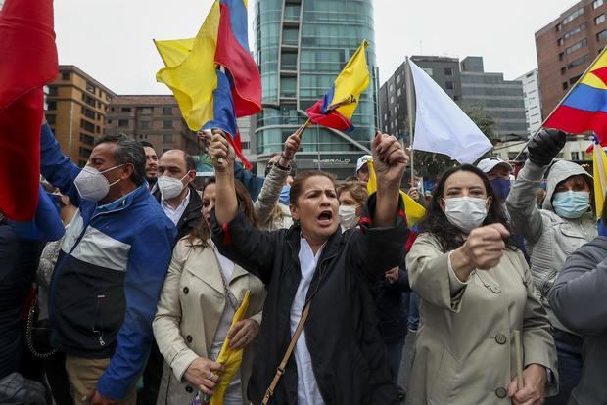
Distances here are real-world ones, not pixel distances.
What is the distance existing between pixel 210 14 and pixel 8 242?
1982 mm

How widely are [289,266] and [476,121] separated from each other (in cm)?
3249

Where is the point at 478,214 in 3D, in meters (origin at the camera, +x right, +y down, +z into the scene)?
(0.98, 0.07, 2.14)

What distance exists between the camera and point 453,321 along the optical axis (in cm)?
181

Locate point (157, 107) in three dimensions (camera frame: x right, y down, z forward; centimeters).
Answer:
(-2651, -1729, 6894)

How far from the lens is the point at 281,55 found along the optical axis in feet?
138

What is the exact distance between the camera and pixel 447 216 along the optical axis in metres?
2.21

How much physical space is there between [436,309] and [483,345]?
0.82 feet

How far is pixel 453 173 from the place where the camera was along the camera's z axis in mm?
2344

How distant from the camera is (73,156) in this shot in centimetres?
6656

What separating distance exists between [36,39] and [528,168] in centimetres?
291

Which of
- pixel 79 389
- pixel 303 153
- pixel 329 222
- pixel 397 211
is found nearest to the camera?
pixel 397 211

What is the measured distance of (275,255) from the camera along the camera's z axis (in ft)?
6.50

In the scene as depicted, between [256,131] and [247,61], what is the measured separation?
42.1 metres

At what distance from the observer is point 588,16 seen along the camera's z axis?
54.7 metres

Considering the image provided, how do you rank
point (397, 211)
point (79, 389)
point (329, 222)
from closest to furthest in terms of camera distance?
point (397, 211) → point (329, 222) → point (79, 389)

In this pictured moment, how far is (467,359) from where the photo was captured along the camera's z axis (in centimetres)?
175

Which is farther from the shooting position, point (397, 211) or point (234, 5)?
point (234, 5)

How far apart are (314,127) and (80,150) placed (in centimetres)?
5081

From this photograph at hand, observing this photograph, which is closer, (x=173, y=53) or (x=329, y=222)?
(x=329, y=222)

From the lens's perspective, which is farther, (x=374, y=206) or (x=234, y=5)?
(x=234, y=5)

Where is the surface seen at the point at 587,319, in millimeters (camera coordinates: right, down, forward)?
(1012, 416, 1354)

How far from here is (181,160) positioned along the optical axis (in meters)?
3.23
